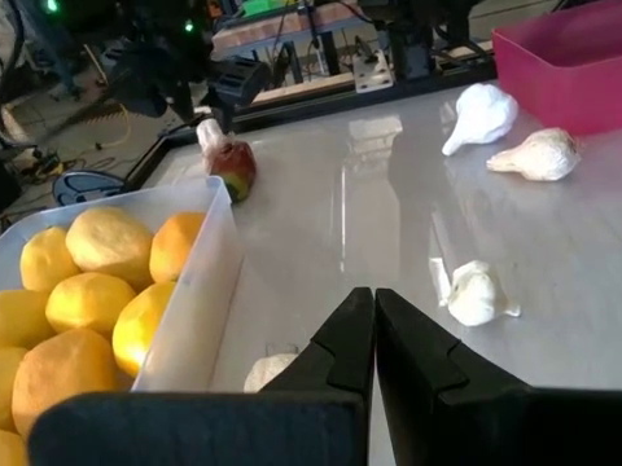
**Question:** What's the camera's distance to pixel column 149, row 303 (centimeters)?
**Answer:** about 25.0cm

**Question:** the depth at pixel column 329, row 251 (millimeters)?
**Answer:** about 327mm

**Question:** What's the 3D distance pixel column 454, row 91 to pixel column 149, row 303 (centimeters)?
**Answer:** about 44.4cm

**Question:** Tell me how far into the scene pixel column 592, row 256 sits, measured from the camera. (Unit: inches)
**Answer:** about 9.9in

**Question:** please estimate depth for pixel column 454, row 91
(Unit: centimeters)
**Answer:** about 52.0cm

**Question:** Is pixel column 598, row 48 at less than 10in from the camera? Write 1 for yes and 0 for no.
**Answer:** 0

